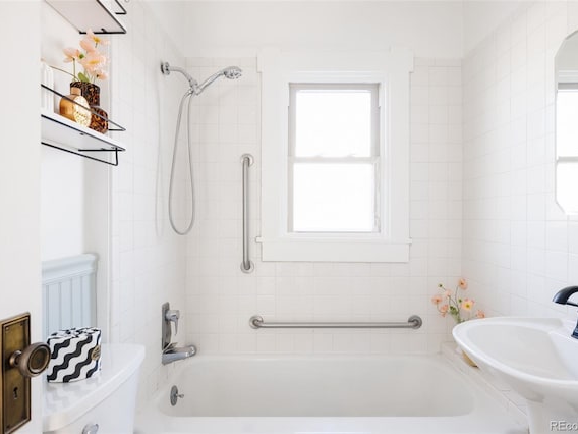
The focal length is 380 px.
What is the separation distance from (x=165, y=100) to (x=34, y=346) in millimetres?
1606

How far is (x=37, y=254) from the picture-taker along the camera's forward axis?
1.98ft

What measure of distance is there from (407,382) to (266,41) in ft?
7.11

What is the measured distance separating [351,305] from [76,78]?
179cm

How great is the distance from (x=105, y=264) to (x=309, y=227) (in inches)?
51.2

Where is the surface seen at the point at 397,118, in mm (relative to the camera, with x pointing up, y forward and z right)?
(589, 2250, 651)

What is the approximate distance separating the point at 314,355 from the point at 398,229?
0.90 meters

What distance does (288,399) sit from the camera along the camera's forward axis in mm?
2129

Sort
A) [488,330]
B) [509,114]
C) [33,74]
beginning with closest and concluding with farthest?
1. [33,74]
2. [488,330]
3. [509,114]

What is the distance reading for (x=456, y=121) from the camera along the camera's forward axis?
2.27 meters

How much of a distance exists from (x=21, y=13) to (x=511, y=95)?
192cm

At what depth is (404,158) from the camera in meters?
2.25

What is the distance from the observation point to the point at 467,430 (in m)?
1.42

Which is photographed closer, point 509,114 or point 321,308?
point 509,114

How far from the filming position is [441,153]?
2.27m

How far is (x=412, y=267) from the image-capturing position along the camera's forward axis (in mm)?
2267

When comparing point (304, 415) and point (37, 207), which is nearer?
point (37, 207)

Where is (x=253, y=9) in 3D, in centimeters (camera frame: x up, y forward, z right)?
(124, 225, -21)

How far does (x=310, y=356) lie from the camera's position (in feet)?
7.28

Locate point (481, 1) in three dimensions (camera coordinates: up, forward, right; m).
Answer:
(1.17, 2.04, 1.05)

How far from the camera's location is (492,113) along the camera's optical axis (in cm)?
195

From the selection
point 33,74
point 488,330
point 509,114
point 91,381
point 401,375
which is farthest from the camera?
point 401,375

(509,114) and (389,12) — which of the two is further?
(389,12)
